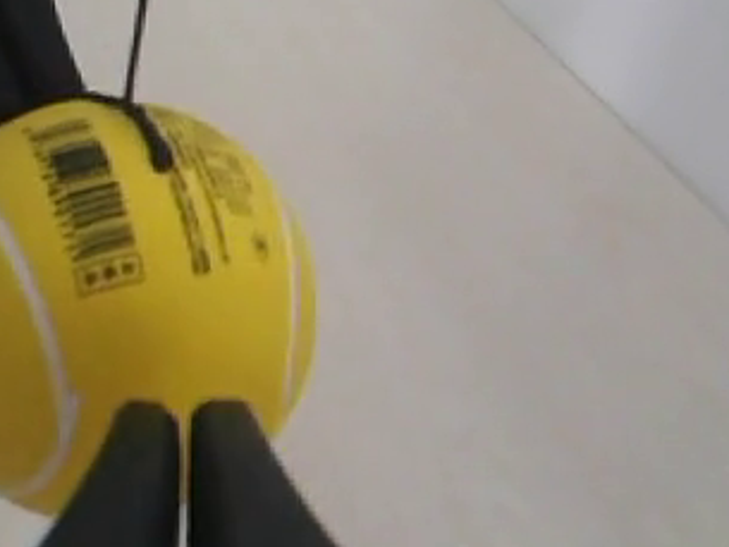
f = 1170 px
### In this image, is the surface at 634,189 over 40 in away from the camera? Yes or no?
no

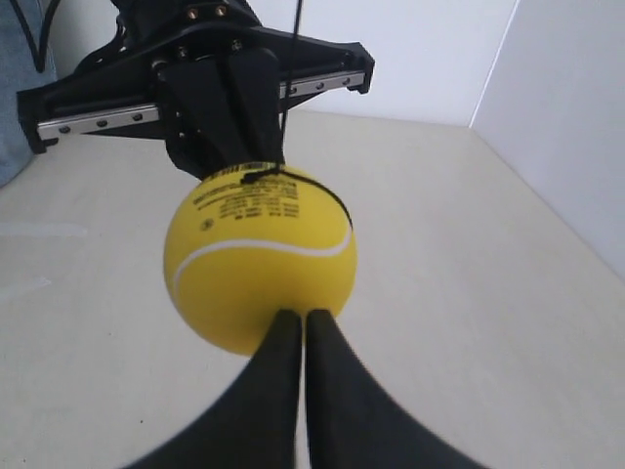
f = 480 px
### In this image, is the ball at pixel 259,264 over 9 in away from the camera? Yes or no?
no

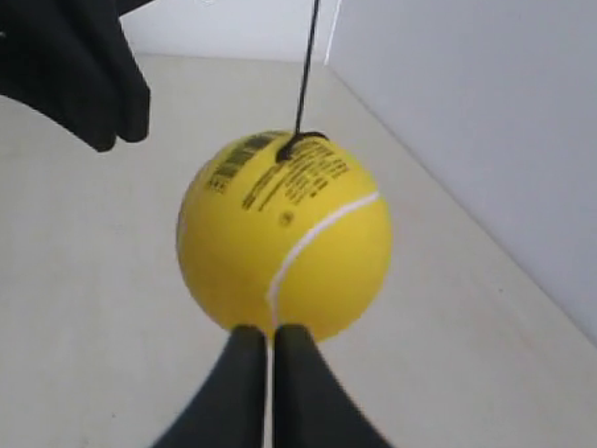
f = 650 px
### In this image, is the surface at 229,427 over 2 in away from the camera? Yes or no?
yes

